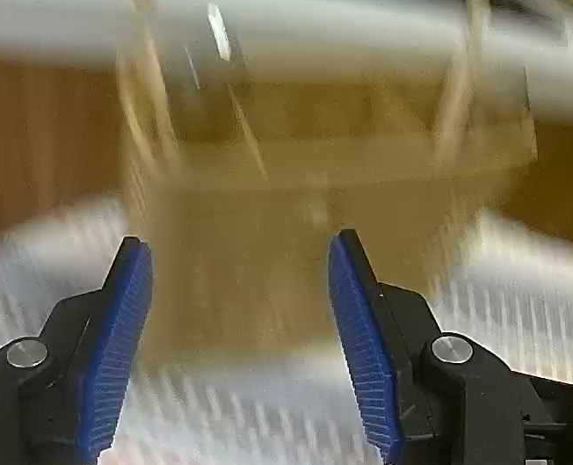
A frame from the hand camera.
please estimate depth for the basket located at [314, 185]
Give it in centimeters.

The depth is 20.1cm.

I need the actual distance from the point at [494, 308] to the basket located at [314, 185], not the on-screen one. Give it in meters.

Roughly 0.219m in a straight line.

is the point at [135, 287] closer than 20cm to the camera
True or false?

True

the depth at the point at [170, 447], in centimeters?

Somewhere near 24.7cm.

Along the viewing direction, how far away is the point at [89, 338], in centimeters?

The point at [89, 338] sits about 8.6cm away.

